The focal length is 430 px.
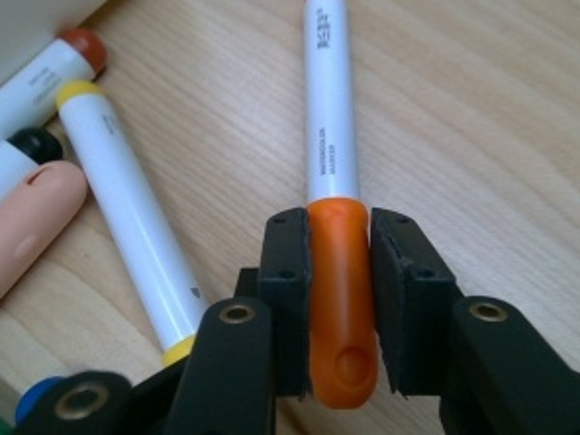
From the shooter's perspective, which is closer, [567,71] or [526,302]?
[526,302]

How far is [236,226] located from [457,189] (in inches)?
2.73

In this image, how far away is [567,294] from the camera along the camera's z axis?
0.12 meters

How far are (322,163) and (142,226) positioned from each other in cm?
5.2

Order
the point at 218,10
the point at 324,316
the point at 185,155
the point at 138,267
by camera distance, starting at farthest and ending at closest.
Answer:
the point at 218,10, the point at 185,155, the point at 138,267, the point at 324,316

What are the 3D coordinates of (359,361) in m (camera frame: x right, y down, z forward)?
(0.014, 0.028, 0.084)

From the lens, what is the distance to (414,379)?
0.07 m

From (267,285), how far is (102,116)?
86 millimetres

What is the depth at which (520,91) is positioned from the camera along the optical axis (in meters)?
0.14

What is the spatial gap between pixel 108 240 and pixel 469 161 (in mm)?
114

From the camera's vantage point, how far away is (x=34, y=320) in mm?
120

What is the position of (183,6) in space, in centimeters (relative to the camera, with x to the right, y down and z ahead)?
(-4.0, -7.9, 15.9)

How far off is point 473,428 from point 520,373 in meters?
0.02

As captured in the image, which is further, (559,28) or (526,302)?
(559,28)

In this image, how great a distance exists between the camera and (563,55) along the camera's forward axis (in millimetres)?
148

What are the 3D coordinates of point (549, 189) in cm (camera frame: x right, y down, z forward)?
(8.1, -0.9, 13.0)

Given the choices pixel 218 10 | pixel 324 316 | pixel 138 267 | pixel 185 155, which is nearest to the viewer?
pixel 324 316

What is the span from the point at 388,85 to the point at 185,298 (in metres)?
0.10

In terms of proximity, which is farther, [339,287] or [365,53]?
[365,53]

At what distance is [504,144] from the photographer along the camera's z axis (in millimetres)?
136

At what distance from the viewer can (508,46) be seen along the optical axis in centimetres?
15.0

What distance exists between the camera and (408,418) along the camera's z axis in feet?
0.36

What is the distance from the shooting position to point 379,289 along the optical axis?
0.09 metres
